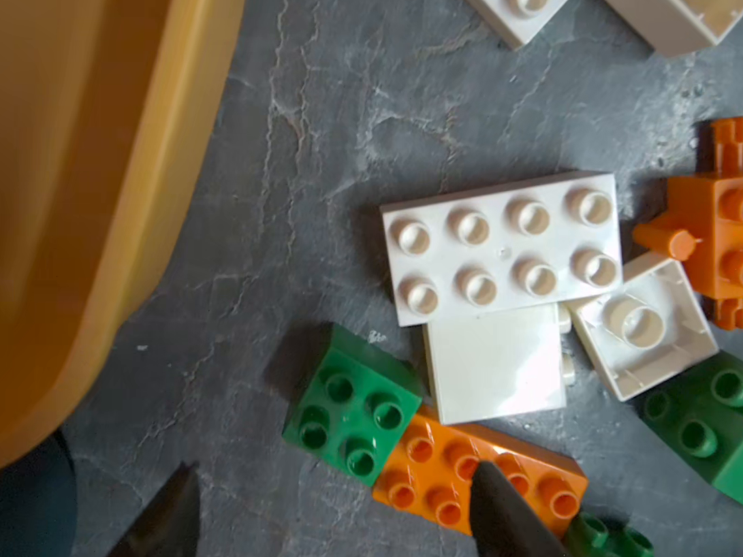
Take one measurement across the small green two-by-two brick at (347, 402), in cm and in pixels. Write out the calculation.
Real size ≈ 3.1 cm
Opposite edges: (308, 380), (403, 434)
Size in the image = √((403 - 308)² + (434 - 380)²) = 109 px
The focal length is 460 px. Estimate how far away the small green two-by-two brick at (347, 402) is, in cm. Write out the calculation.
Depth = focal length × real size / size in the image = 460 × 3.1 / 109 = 13.1 cm
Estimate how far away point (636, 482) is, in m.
0.157
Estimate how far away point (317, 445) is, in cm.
13.6
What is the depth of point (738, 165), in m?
0.133
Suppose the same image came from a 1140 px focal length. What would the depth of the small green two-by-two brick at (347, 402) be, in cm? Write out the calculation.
Depth = focal length × real size / size in the image = 1140 × 3.1 / 109 = 32.4 cm
